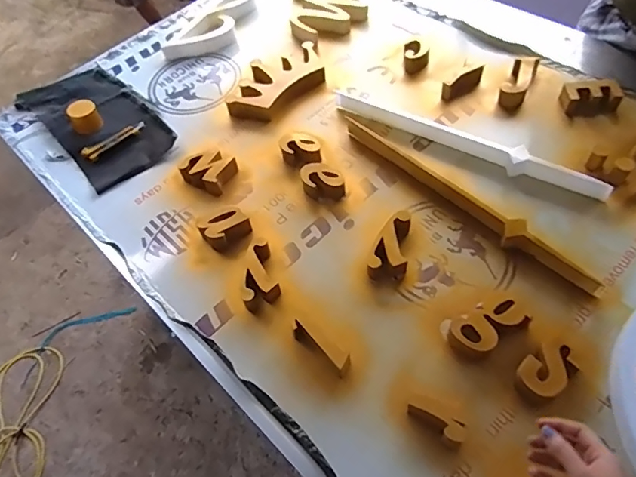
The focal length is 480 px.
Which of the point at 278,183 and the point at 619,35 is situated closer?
the point at 278,183

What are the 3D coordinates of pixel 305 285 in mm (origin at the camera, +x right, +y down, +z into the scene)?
(-24, 87, 876)

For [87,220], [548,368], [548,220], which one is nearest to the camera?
[548,368]

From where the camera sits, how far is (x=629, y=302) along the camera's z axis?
2.682 ft

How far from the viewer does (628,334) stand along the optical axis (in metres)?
0.759

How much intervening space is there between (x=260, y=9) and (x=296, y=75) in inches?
15.26

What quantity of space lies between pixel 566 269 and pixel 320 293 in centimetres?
43.8

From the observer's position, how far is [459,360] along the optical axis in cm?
77.9

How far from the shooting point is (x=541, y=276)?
0.856 meters

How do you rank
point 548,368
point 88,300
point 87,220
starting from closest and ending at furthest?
point 548,368
point 87,220
point 88,300

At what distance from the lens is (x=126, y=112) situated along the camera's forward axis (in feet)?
3.960

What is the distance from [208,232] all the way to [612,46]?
1.165 m

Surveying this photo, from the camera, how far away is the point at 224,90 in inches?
49.68

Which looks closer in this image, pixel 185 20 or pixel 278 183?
pixel 278 183

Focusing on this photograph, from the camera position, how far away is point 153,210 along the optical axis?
1027 mm

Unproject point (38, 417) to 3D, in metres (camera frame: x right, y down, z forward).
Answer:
(-0.955, 0.613, 1.625)

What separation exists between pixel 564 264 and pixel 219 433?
116.5 cm

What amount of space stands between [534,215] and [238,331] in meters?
0.607

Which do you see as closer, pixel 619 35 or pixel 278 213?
pixel 278 213

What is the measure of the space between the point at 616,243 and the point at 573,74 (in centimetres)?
49.1

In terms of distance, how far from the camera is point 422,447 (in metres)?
0.708

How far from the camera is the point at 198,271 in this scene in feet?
3.004

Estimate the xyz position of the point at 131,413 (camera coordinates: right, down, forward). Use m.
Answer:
(-0.626, 0.589, 1.596)
